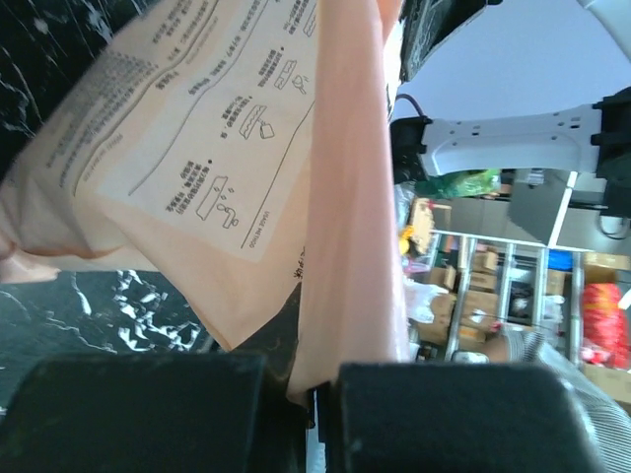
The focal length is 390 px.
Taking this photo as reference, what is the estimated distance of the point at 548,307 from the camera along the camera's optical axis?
3.730 metres

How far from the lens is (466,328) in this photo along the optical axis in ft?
12.347

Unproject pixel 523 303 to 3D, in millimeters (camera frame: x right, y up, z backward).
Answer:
(2073, -633, -3838)

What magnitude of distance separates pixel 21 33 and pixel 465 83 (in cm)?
71.2

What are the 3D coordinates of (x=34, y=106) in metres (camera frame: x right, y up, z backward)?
(-0.161, 0.076, -0.217)

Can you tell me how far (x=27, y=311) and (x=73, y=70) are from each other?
150 millimetres

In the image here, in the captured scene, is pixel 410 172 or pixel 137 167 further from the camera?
pixel 410 172

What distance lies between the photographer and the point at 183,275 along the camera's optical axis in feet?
0.508

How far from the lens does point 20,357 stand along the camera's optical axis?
0.229m

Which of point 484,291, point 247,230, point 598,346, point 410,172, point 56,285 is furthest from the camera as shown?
point 484,291

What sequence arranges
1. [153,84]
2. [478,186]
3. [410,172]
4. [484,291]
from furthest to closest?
1. [484,291]
2. [478,186]
3. [410,172]
4. [153,84]

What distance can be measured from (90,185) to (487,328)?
4.085 m

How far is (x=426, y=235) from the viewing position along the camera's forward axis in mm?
3315

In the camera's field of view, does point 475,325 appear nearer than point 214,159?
No

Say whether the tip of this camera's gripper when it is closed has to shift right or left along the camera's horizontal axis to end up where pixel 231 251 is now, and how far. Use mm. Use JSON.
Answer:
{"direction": "left", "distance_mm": 33}

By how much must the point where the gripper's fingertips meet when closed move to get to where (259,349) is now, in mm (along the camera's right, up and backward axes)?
(-10, -4, 68)

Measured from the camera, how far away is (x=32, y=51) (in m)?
0.213

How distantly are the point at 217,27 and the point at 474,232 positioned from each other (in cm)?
443.1

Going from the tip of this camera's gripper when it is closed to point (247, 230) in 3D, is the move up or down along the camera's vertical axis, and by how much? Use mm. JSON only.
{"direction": "up", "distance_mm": 23}

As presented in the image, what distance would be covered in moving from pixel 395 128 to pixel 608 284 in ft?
13.557

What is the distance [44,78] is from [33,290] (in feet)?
0.411

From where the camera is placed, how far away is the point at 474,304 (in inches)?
153.80

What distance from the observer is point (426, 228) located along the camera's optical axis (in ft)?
10.969

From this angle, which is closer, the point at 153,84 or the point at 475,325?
the point at 153,84

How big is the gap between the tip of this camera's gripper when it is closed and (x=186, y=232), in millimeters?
58

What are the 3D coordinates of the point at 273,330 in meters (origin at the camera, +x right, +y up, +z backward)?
(-0.010, -0.022, -0.092)

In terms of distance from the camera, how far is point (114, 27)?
0.254 meters
